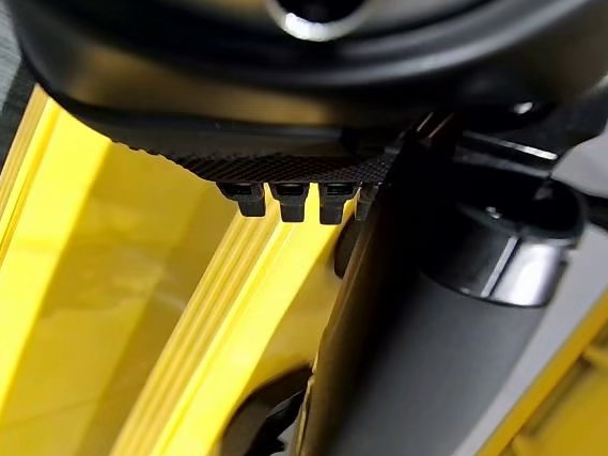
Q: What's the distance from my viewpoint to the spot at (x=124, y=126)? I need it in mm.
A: 63
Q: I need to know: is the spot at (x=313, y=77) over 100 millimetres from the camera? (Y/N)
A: N.
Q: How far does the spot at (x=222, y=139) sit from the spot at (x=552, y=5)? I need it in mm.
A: 55
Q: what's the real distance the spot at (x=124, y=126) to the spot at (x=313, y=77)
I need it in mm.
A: 37
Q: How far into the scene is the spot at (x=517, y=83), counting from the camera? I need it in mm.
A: 50
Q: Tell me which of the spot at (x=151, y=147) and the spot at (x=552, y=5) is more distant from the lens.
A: spot at (x=151, y=147)
